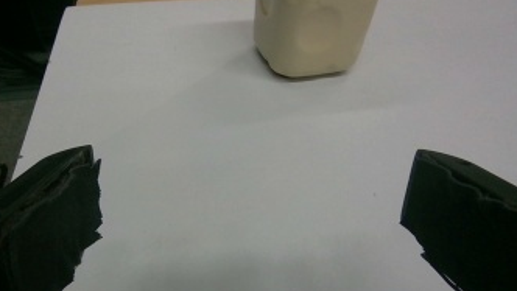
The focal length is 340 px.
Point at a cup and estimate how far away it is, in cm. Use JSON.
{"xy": [316, 17], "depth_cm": 24.7}
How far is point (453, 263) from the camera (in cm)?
7.6
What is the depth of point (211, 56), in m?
0.317
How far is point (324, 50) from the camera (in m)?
0.269
